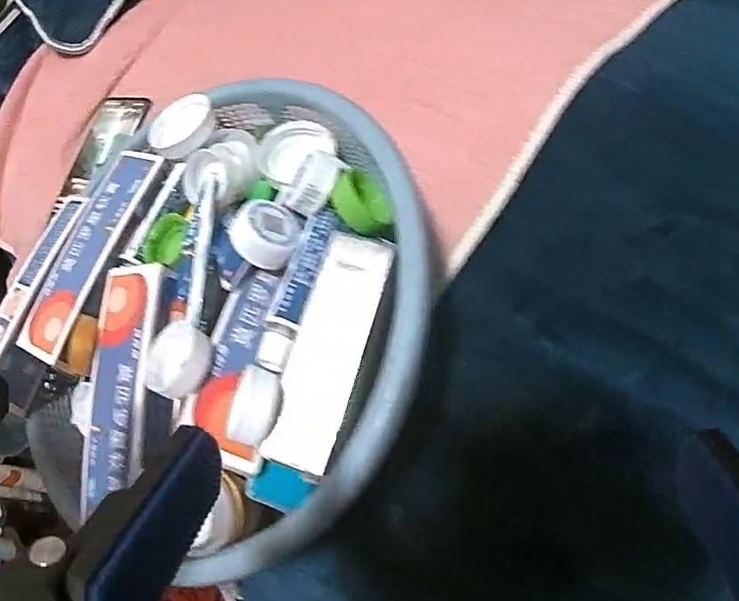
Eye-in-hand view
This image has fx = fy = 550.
The point at (x=22, y=221) is farther from the camera than the point at (x=635, y=154) by 20cm.
The straight-line distance between the point at (x=22, y=221) and the point at (x=262, y=20) is 30cm.
Measured from the camera, the point at (x=601, y=297) is 24cm away.
The front-to-back separation from the point at (x=405, y=328) back to the point at (x=262, y=20) is 22cm.
The range from the camera to the point at (x=450, y=218) is 29cm.
The depth of the point at (x=468, y=39) is 33cm.
The Euclidean distance from the point at (x=468, y=39) to the point at (x=601, y=297) measures 20cm.
